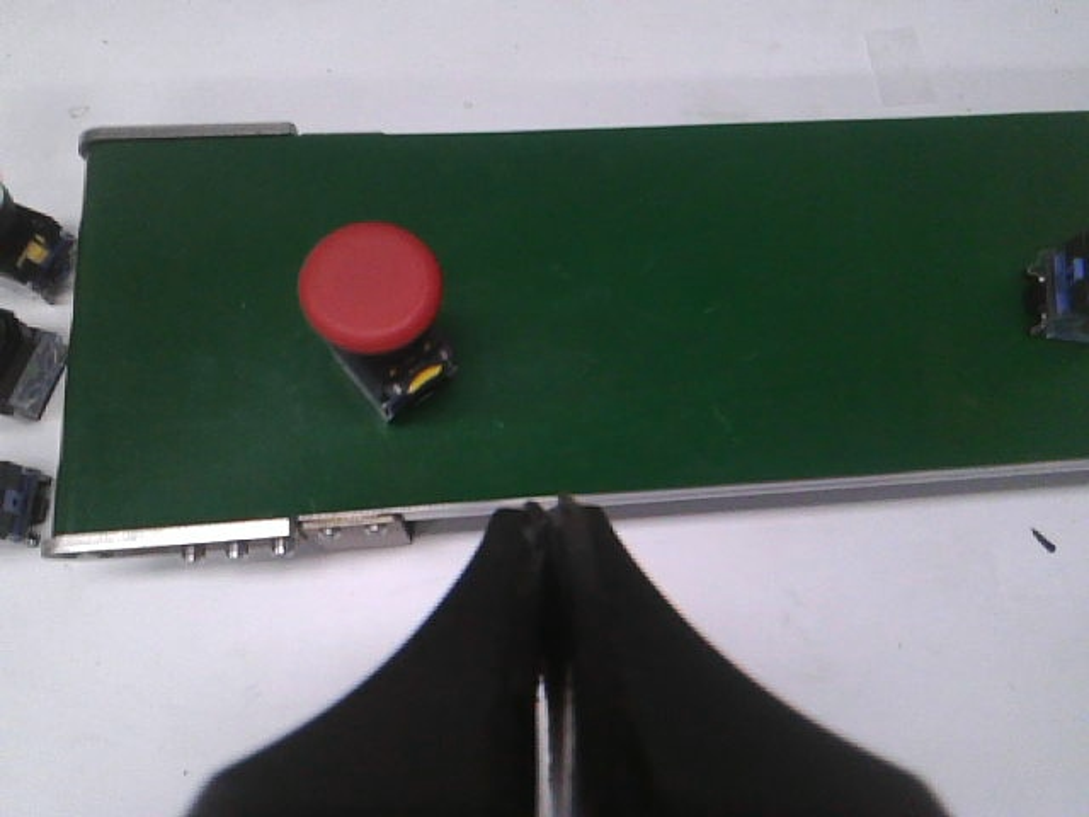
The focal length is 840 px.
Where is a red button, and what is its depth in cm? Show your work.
Location: (368, 279)
Edges: (300, 287), (441, 287)
Apparent size = 441 - 300 = 141 px
True size: about 3.8 cm
Distance = focal length * true size / apparent size = 840 * 3.8 / 141 = 22.6 cm
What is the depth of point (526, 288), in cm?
31.3
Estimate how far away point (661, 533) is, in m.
0.362
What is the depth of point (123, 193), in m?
0.309
